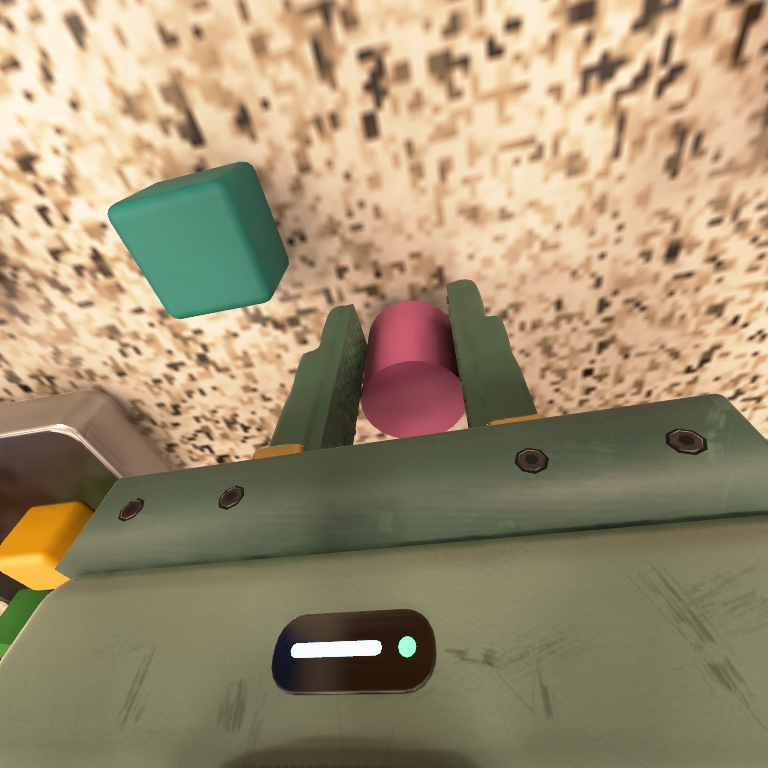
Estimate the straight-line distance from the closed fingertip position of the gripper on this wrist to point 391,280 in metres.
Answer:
0.023

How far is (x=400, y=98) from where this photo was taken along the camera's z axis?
0.125 meters

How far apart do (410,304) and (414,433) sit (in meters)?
0.049

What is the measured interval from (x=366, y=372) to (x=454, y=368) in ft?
0.098

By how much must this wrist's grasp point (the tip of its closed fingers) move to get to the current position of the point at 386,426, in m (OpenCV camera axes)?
(-0.007, 0.042, -0.011)

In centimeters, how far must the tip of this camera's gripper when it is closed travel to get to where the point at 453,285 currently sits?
2.3

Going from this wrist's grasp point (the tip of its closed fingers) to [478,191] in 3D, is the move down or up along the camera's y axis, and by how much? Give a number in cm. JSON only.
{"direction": "up", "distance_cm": 4.4}

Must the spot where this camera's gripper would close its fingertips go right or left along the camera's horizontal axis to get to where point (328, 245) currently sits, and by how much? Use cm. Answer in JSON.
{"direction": "left", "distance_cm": 3.0}

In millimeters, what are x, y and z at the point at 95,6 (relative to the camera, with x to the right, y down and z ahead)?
(-84, -109, 113)

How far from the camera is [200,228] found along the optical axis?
118 mm

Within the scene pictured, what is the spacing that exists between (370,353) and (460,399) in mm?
36

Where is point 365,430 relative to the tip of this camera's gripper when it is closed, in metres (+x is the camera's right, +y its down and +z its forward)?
(-0.018, 0.053, 0.072)

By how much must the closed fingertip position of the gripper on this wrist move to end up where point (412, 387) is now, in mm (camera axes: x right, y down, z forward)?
(2, 27, -22)

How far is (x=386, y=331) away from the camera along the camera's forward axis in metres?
0.140

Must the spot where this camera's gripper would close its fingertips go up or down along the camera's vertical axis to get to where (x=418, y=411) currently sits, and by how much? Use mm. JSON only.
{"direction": "down", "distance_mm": 36}

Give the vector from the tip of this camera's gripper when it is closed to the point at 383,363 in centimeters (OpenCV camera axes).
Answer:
(-0.8, 2.0, -2.5)

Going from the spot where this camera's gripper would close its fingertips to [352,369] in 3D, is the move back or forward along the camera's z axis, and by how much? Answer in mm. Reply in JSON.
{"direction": "back", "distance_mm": 20}

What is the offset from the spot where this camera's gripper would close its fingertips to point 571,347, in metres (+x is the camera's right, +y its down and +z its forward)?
(0.081, 0.009, 0.034)

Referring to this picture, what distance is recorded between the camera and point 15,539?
0.665ft

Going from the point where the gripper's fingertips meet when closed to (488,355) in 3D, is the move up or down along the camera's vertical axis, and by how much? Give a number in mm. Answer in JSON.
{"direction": "down", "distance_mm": 19}
